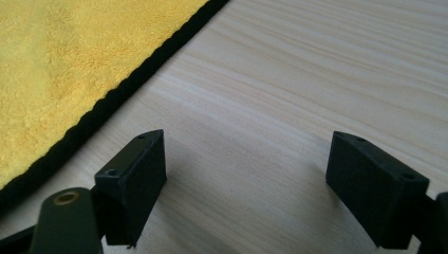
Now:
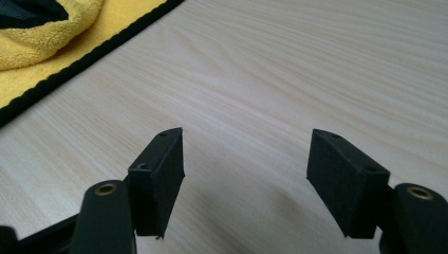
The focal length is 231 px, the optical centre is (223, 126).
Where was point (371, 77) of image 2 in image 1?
[336, 27]
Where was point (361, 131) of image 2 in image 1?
[326, 80]
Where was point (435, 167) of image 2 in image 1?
[398, 110]
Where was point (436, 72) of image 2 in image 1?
[401, 19]
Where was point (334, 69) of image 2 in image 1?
[298, 20]
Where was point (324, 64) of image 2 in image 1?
[288, 15]
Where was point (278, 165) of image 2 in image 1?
[238, 118]
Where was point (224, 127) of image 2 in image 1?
[180, 84]
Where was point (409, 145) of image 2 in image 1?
[373, 90]
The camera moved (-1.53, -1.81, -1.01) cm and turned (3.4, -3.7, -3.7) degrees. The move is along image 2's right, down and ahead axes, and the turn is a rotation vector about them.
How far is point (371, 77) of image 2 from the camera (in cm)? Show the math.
In image 1: (336, 27)
Lens distortion: small
With the camera's turn undone = (336, 27) rotated by (-3.4, 3.7, 3.7) degrees = (358, 48)
Parallax in y = 48 - 77 = -29 px
Pixels from centre = 48 - 126 = -78 px
Depth = (focal length * move down - pixels from centre * move ahead) / parallax = (231 * (-1.81) - (-78) * (-1.01)) / (-29) = (-418.11 - 78.78) / (-29) = -496.89 / (-29) = 17.1 cm
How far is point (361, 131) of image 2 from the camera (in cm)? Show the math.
In image 1: (326, 80)
Lens distortion: small
With the camera's turn undone = (326, 80) rotated by (-3.4, 3.7, 3.7) degrees = (346, 100)
Parallax in y = 100 - 131 = -31 px
Pixels from centre = 100 - 126 = -26 px
Depth = (focal length * move down - pixels from centre * move ahead) / parallax = (231 * (-1.81) - (-26) * (-1.01)) / (-31) = (-418.11 - 26.26) / (-31) = -444.37 / (-31) = 14.3 cm
